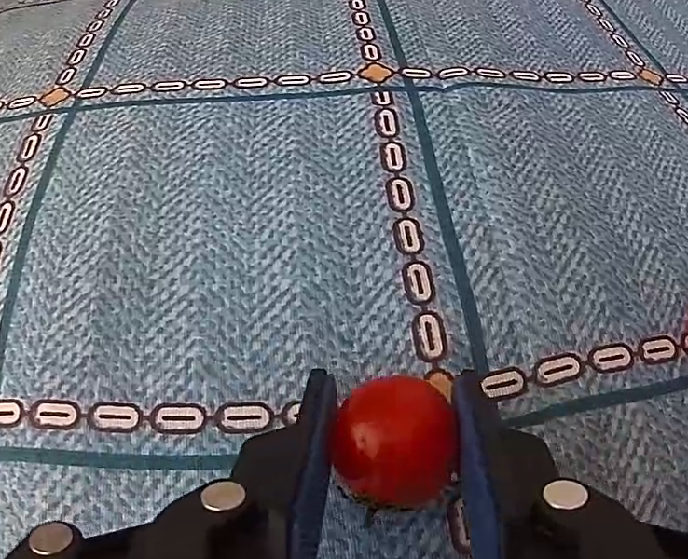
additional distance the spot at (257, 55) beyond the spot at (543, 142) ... 1.3 in
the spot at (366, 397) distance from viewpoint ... 4.3 in
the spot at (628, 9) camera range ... 10.3 in
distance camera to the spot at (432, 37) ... 9.1 in
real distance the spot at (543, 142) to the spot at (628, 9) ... 6.0 in
